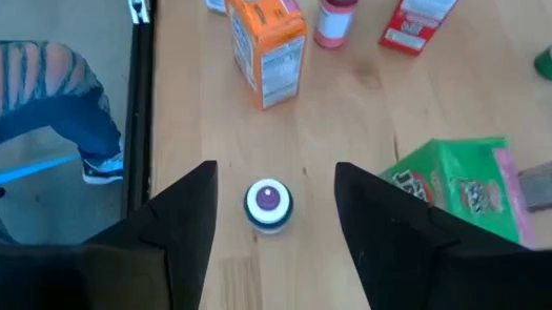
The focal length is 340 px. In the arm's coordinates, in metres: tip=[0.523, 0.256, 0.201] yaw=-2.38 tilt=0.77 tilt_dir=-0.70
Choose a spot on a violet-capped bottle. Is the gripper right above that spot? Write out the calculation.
Violet-capped bottle: at (268, 202)
Spot straight below the gripper: (284, 223)
Error right in the picture ≈ -0.009 m
Error up in the picture ≈ 0.009 m
Picture right, in the arm's axes = (cos(yaw), sin(yaw)) = (cos(-2.38), sin(-2.38)) = (-0.724, -0.690)
Picture up, in the arm's axes = (-sin(yaw), cos(yaw)) = (0.690, -0.724)
Move = error right × picture right + error up × picture up = -0.009 × (-0.724, -0.690) + 0.009 × (0.690, -0.724) = (0.013, 0.000) m
Goal = tip + move = (0.523, 0.256) + (0.013, 0.000) = (0.536, 0.256) m
Length of the move = √(0.013² + 0.000²) = 0.013 m
Lined up (within 0.02 m)? 0.013 < 0.02, so yes
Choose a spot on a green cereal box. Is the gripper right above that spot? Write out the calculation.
Green cereal box: at (460, 193)
Spot straight below the gripper: (284, 223)
Error right in the picture ≈ 0.095 m
Error up in the picture ≈ 0.009 m
Picture right, in the arm's axes = (cos(yaw), sin(yaw)) = (cos(-2.38), sin(-2.38)) = (-0.724, -0.690)
Picture up, in the arm's axes = (-sin(yaw), cos(yaw)) = (0.690, -0.724)
Move = error right × picture right + error up × picture up = 0.095 × (-0.724, -0.690) + 0.009 × (0.690, -0.724) = (-0.063, -0.072) m
Goal = tip + move = (0.523, 0.256) + (-0.063, -0.072) = (0.460, 0.184) m
Length of the move = √((-0.063)² + (-0.072)²) = 0.096 m
Lined up (within 0.02 m)? 0.096 ≥ 0.02, so no
